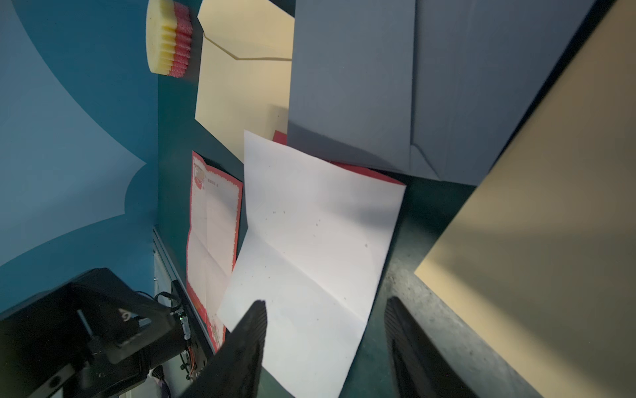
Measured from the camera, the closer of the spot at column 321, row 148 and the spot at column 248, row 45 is the spot at column 321, row 148.
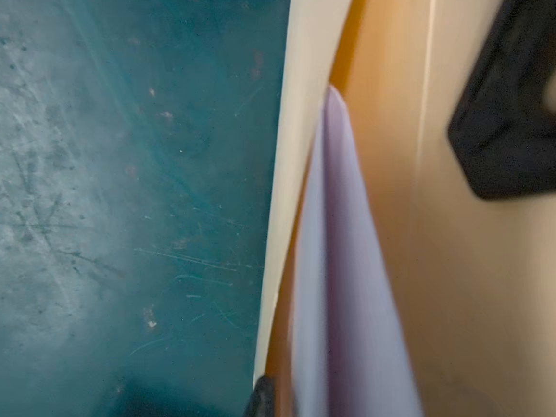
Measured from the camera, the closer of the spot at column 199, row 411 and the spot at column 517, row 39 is the spot at column 517, row 39.
